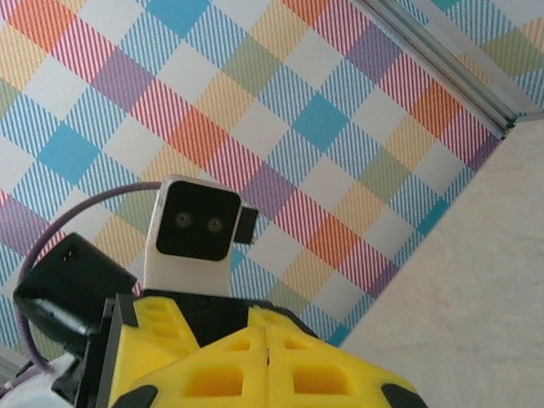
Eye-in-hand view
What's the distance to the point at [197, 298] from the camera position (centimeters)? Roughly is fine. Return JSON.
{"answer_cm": 19}
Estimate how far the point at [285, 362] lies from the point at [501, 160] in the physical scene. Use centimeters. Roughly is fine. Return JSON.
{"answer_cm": 73}
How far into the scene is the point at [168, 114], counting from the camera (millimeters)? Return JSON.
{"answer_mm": 686}
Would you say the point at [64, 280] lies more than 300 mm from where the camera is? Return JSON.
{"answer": false}
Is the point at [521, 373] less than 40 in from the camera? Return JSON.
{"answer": true}
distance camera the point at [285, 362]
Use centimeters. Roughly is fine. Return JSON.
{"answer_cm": 7}
